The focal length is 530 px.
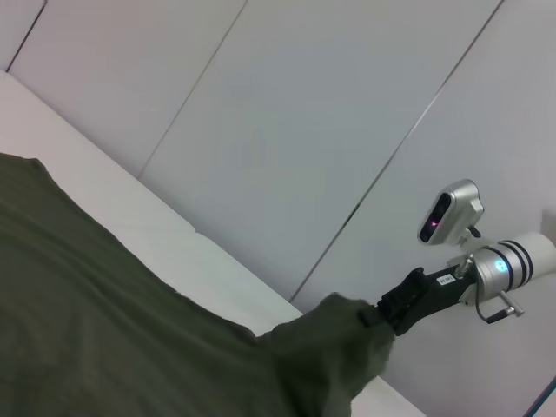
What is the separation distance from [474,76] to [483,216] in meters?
0.225

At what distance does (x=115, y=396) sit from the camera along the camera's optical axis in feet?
1.275

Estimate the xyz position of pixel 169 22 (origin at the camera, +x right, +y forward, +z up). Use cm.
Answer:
(-19.4, 101.3, 36.1)

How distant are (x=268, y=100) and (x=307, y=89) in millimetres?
75

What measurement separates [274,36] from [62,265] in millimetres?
609

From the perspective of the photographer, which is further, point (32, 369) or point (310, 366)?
point (310, 366)

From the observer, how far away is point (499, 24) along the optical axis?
0.843 m

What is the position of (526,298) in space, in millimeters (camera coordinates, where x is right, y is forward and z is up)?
(386, 810, -131)

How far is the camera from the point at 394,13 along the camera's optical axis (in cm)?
89.2

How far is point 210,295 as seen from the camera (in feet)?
2.297

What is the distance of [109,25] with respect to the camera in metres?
1.047

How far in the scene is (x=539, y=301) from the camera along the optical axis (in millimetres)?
804

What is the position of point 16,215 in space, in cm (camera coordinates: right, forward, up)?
(-26.1, 54.5, -0.3)

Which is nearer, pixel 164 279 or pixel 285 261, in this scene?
pixel 164 279

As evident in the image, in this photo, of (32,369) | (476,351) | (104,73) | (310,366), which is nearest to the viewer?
(32,369)

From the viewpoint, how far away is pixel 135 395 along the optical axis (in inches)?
15.95

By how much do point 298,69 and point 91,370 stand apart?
678 millimetres

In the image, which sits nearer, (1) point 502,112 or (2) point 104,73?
(1) point 502,112

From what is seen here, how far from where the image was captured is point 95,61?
3.464 feet

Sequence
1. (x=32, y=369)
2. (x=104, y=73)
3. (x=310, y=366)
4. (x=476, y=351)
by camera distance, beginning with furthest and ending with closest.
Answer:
1. (x=104, y=73)
2. (x=476, y=351)
3. (x=310, y=366)
4. (x=32, y=369)

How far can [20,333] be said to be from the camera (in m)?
0.390

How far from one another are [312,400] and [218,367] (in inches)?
4.17

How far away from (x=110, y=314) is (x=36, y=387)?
14.0 cm
